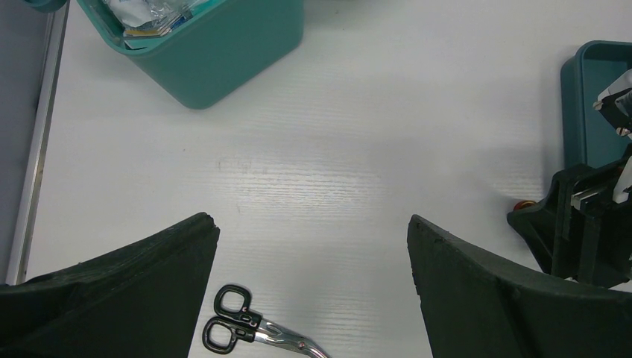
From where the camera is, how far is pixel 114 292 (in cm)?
7.7

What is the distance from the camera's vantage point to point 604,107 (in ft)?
0.62

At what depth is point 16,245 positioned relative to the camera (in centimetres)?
31.6

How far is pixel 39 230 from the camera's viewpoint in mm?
311

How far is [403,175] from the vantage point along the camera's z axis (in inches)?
12.83

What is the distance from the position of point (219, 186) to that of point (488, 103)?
0.955 feet

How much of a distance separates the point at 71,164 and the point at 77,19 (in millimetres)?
158

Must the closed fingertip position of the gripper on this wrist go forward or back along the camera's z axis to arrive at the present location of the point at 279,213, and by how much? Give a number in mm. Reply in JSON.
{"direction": "forward", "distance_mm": 168}

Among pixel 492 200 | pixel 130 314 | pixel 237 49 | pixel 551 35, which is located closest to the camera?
pixel 130 314

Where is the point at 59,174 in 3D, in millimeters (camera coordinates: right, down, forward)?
(-259, -9, 318)

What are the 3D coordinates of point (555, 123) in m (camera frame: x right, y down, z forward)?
(0.248, -0.063, 0.337)

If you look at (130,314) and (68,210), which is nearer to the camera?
(130,314)

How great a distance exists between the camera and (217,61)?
0.896ft

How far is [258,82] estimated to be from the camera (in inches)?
13.22

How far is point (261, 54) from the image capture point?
0.31 meters

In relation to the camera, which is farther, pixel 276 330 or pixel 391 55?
pixel 391 55

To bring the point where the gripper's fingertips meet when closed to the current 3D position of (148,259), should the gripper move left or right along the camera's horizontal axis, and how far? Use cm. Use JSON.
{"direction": "left", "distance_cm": 4.5}

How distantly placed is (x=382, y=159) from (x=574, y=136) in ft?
0.62

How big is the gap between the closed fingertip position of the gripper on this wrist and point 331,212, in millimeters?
171

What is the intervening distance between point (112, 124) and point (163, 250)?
29.0 centimetres

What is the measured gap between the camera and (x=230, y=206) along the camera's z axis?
318mm

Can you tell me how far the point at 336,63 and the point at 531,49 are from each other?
0.699 ft

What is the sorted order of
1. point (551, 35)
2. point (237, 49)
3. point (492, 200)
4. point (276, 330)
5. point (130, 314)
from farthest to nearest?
point (551, 35), point (492, 200), point (276, 330), point (237, 49), point (130, 314)

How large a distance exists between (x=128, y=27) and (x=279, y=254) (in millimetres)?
231

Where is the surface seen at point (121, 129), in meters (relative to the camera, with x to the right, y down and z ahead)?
(-0.202, -0.054, 0.326)

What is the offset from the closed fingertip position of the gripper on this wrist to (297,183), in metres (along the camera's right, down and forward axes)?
(-0.018, -0.016, 0.173)

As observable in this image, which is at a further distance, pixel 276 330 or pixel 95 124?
pixel 95 124
